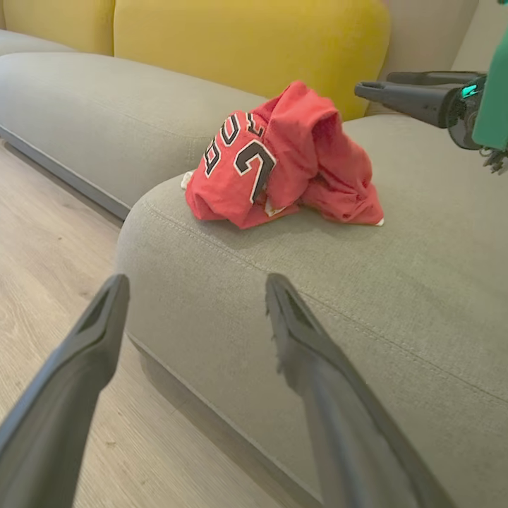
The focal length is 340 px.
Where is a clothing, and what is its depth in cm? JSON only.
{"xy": [283, 162], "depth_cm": 37.4}
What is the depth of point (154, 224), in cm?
45.9
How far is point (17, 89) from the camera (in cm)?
115.1
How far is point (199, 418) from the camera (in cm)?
57.2
